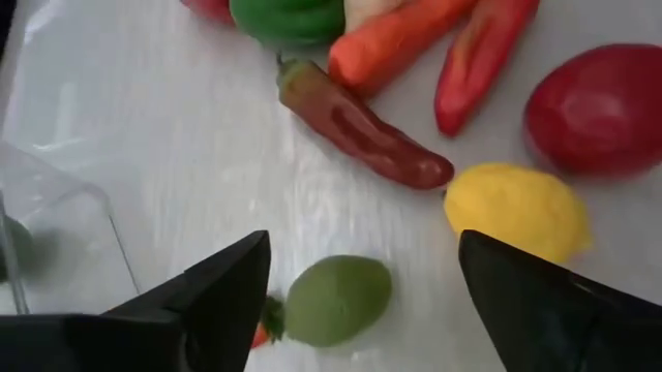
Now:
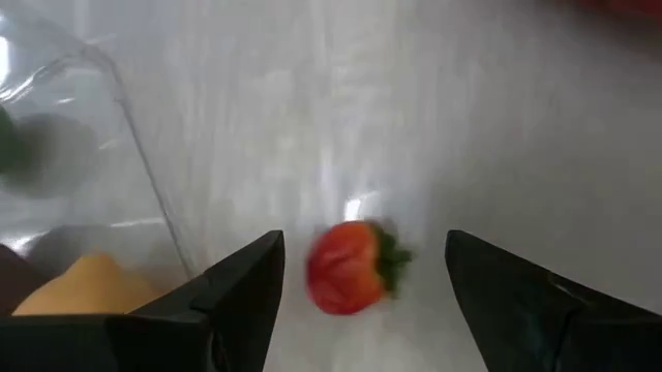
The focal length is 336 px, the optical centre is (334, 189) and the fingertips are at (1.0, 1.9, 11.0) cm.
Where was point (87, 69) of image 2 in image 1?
[87, 199]
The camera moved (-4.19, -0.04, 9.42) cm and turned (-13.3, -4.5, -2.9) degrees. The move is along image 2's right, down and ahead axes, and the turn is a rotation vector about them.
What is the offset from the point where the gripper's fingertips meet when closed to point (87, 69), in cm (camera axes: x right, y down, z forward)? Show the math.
Match in image 1: (87, 199)
Lens distortion: small
Corrected for the turn = (87, 199) rotated by (13.3, 4.5, 2.9) degrees = (122, 110)
Shift in y = 110 - 69 = 41 px
Pixels from centre = 110 - 189 = -79 px
Depth = (focal length * move down - pixels from centre * move ahead) / shift = (336 * (-0.04) - (-79) * 9.42) / 41 = (-13.44 - (-744.18)) / 41 = 730.74 / 41 = 17.8 cm
Right of the camera ≈ -13.3 cm
Down from the camera ≈ -6.4 cm
Offset = (right, down, depth) - fingertips = (-13.3, -6.4, 17.8) - (1.0, 1.9, 11.0) = (-14.3, -8.3, 6.8) cm
Between the fingers? no
